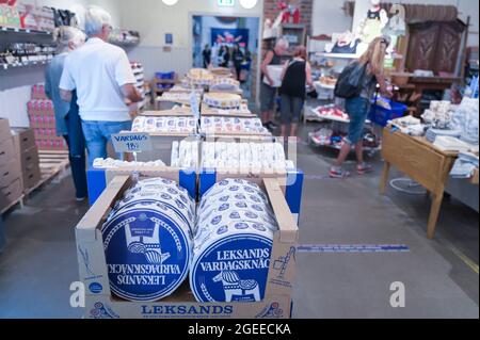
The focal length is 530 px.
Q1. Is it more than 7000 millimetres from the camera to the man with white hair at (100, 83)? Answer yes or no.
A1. No.

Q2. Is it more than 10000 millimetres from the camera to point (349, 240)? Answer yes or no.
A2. No.

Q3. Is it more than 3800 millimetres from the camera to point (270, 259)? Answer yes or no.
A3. No.

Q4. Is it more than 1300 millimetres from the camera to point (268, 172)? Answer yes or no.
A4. Yes.

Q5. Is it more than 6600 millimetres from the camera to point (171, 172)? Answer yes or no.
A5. No.

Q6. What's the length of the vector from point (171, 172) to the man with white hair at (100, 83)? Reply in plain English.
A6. Taking depth into account, point (171, 172) and the man with white hair at (100, 83) are 159.9 centimetres apart.

